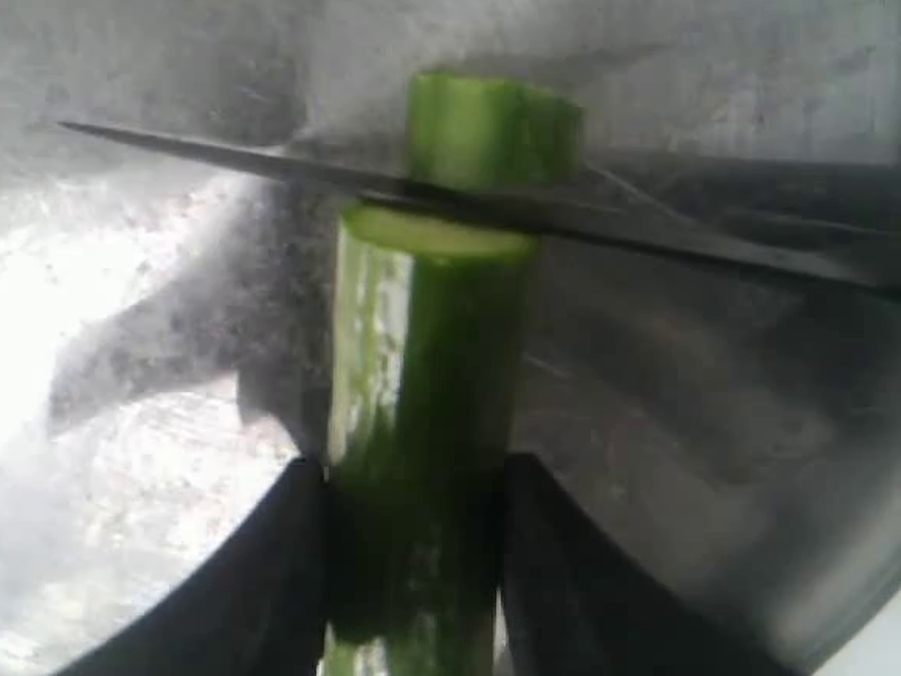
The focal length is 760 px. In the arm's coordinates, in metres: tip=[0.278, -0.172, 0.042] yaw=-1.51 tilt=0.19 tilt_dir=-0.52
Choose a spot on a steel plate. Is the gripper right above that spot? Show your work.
Steel plate: pixel (96, 358)
Going straight down, the gripper lands at: (413, 511)
Offset right in the image ≈ -0.051 m
Offset up in the image ≈ 0.021 m
Image right, in the arm's axes = (cos(yaw), sin(yaw)) = (cos(-1.51), sin(-1.51)) = (0.061, -0.998)
Image up, in the arm's axes = (-sin(yaw), cos(yaw)) = (0.998, 0.061)
Move = offset right × image right + offset up × image up = -0.051 × (0.061, -0.998) + 0.021 × (0.998, 0.061) = (0.018, 0.052) m
Goal = tip + move = (0.278, -0.172) + (0.018, 0.052) = (0.296, -0.120) m
Distance to move = √(0.018² + 0.052²) = 0.055 m
Lined up (within 0.02 m)? 0.055 ≥ 0.02, so no
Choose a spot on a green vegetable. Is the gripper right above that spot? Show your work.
Green vegetable: pixel (428, 389)
Going straight down, the gripper lands at: (413, 511)
Offset right in the image ≈ 0.000 m
Offset up in the image ≈ 0.027 m
Image right, in the arm's axes = (cos(yaw), sin(yaw)) = (cos(-1.51), sin(-1.51)) = (0.061, -0.998)
Image up, in the arm's axes = (-sin(yaw), cos(yaw)) = (0.998, 0.061)
Move = offset right × image right + offset up × image up = 0.000 × (0.061, -0.998) + 0.027 × (0.998, 0.061) = (0.027, 0.002) m
Goal = tip + move = (0.278, -0.172) + (0.027, 0.002) = (0.305, -0.170) m
Distance to move = √(0.027² + 0.002²) = 0.027 m
Lined up (within 0.02 m)? 0.027 ≥ 0.02, so no
